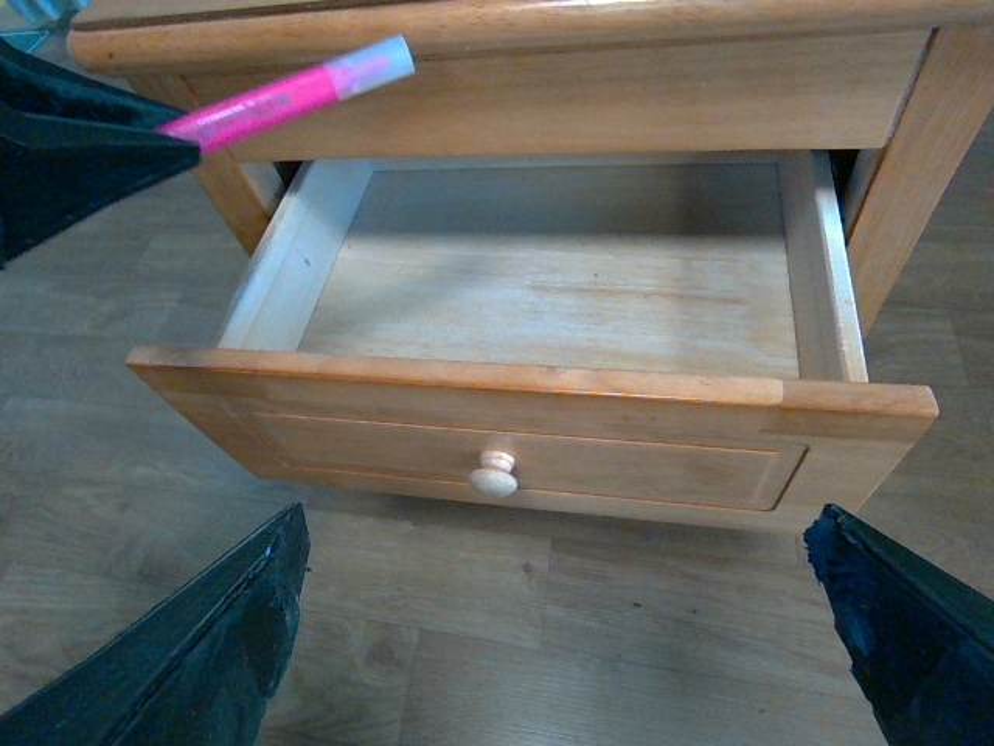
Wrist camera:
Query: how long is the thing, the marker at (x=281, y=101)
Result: ~85mm.
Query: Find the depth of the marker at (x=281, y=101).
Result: ~217mm.
